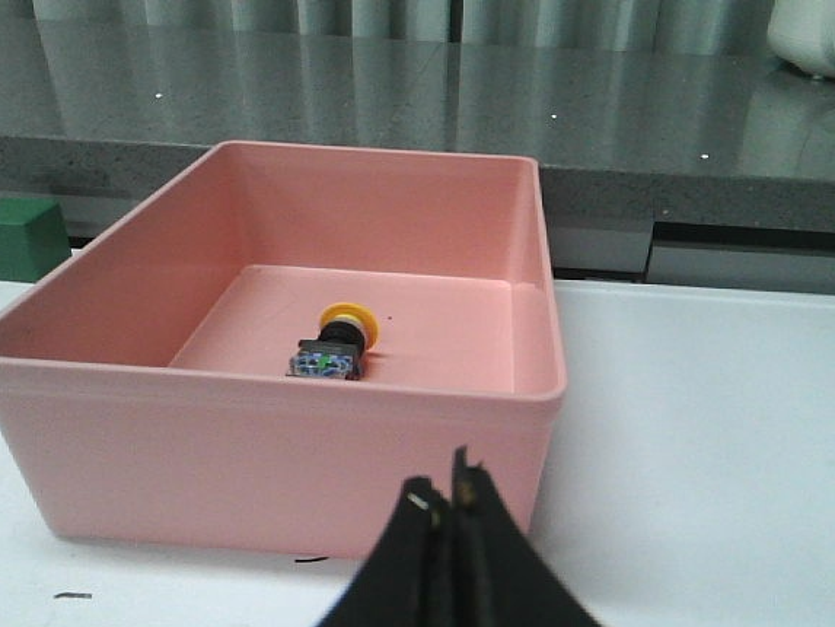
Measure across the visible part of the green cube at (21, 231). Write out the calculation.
Actual size ≈ 6.5 cm
Edges: (21, 199), (21, 280)
Size in pixels = 280 - 199 = 81 px
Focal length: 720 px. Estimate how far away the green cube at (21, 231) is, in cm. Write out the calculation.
Depth = focal length * actual size / size in pixels = 720 * 6.5 / 81 = 57.8 cm
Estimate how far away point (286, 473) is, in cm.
29.4
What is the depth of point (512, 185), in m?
0.54
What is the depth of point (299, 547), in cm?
32.0
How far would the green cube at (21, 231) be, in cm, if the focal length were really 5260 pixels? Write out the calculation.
Depth = focal length * actual size / size in pixels = 5260 * 6.5 / 81 = 422.1 cm
